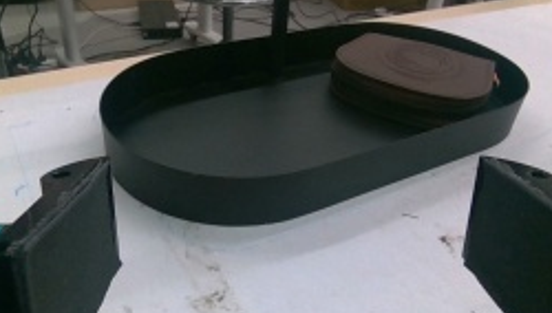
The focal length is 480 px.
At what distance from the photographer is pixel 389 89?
0.323m

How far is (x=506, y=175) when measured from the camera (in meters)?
0.097

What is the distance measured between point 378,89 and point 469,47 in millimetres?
112

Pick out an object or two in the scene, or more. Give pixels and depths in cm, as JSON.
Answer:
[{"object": "tray", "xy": [243, 153], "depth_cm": 28.7}]

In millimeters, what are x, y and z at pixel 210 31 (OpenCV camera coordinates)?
(-285, -538, 2090)

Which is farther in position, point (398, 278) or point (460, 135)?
point (460, 135)

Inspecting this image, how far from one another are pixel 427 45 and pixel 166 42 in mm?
1877

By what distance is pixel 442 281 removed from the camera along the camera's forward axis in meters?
0.217

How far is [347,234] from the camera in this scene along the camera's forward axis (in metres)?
0.236

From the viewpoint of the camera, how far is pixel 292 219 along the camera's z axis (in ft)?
0.796

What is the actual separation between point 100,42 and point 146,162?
202.1 centimetres

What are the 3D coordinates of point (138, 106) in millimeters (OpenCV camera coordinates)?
(-90, -32, 308)

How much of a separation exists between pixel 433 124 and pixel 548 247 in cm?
25.2

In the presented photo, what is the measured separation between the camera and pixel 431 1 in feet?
7.603

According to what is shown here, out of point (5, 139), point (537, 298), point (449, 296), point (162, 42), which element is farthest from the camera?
point (162, 42)

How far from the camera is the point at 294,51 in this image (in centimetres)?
37.6

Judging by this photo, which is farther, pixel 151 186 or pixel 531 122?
pixel 531 122

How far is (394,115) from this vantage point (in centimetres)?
33.2
